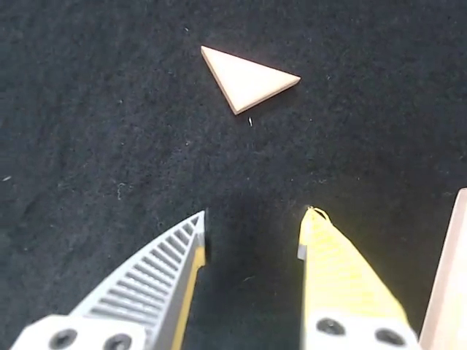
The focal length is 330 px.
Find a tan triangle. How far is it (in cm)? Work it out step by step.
Location: (248, 77)
Endpoints: (234, 113), (251, 61)
Apparent span = √((251 - 234)² + (113 - 61)²) = 55 px
Physical span ≈ 2.7 cm
Distance = focal length · physical span / apparent span = 330 · 2.7 / 55 = 16.2 cm
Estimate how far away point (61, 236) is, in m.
0.151
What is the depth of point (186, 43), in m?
0.166
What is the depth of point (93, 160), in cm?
15.6
